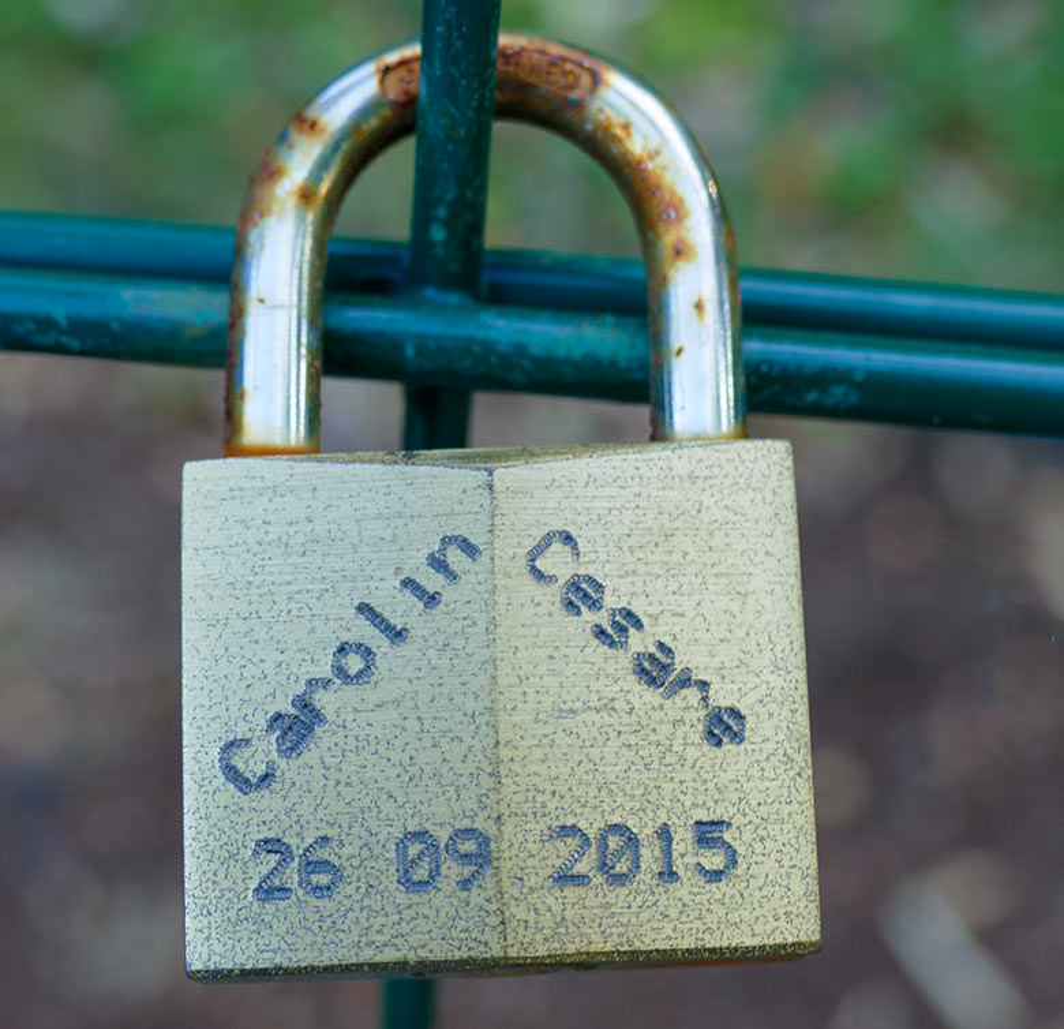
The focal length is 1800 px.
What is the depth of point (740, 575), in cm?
11.7
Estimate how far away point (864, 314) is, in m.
0.123
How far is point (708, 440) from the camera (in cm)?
11.8
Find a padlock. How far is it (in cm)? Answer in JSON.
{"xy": [490, 616], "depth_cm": 11.5}
